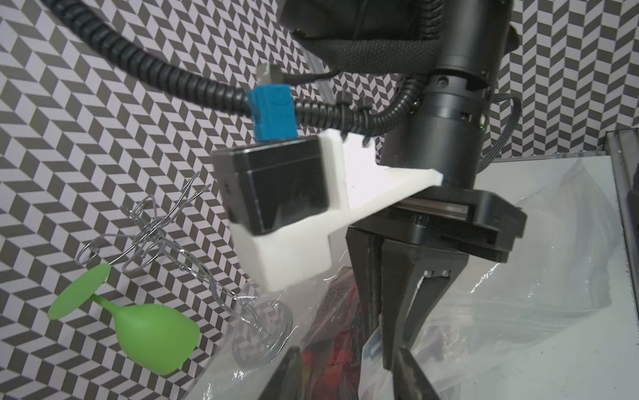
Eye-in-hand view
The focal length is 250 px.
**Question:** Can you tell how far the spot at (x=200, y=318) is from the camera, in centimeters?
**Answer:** 57.9

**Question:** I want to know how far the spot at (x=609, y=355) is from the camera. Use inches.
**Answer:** 11.6

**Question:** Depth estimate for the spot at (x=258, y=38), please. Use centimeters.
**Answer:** 64.8

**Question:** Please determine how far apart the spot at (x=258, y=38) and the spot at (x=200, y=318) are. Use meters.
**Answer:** 0.656

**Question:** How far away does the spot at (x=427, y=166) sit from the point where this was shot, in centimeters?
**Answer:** 11.8

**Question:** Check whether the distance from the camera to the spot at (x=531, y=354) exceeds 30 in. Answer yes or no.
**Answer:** no

